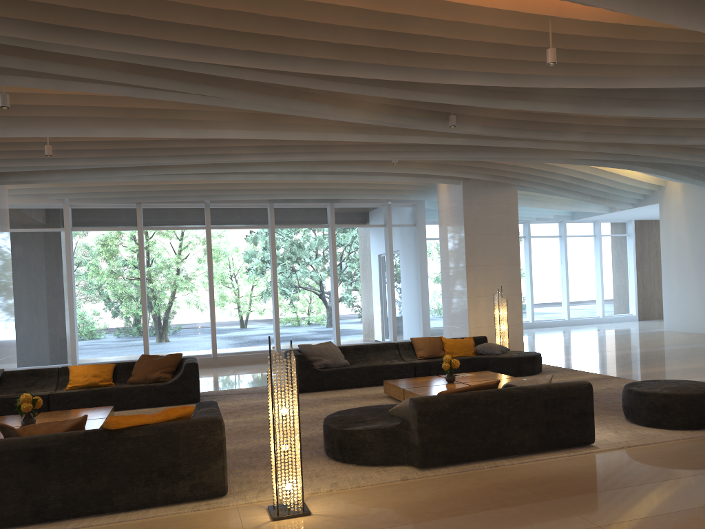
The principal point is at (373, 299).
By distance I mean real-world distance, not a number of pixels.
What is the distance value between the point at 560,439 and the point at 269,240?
31.9 ft

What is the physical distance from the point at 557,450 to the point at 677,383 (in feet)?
6.15

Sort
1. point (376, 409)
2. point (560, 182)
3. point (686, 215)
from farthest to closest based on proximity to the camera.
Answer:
point (686, 215) > point (560, 182) > point (376, 409)

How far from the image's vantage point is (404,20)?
214 inches

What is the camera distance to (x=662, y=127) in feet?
29.4

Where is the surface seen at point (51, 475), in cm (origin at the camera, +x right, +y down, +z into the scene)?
(-214, 117, 405)

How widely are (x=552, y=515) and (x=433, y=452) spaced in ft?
3.99

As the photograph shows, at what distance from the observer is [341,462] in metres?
5.20

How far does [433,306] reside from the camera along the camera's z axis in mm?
19127

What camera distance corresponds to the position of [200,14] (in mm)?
4927

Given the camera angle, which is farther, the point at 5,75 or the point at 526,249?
the point at 526,249

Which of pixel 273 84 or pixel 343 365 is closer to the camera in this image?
pixel 273 84

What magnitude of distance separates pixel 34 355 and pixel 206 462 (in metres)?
9.75

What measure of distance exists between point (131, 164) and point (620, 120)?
284 inches

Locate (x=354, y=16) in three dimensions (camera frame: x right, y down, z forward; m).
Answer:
(-0.17, -2.44, 5.27)

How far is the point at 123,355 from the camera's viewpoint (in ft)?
42.0

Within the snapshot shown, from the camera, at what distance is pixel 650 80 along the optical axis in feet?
21.5

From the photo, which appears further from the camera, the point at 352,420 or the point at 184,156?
the point at 184,156

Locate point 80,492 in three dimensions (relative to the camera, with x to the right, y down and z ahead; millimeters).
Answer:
(-1969, 1293, 4106)

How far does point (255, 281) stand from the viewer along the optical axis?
13640 millimetres

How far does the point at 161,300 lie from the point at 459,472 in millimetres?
9829

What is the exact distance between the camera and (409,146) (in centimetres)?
936

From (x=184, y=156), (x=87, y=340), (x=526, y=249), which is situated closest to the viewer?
(x=184, y=156)
